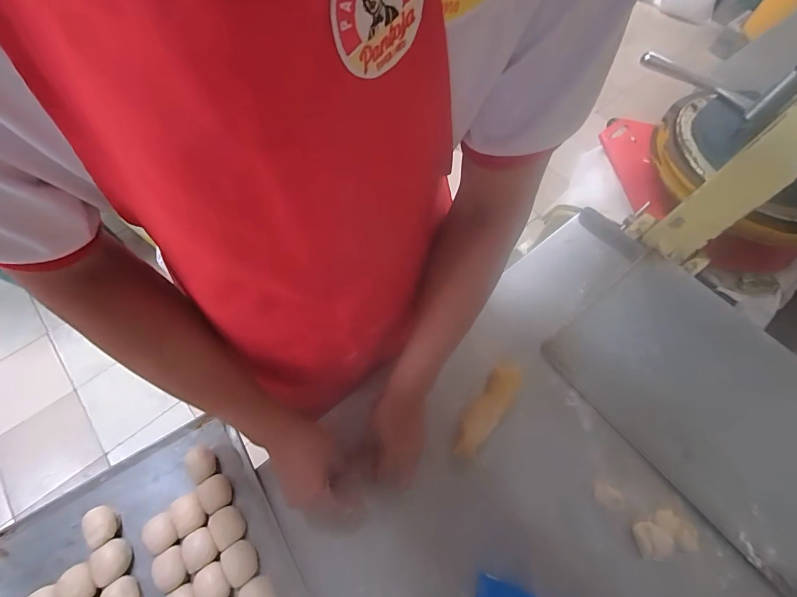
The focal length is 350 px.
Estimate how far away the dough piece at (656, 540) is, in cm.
46.9
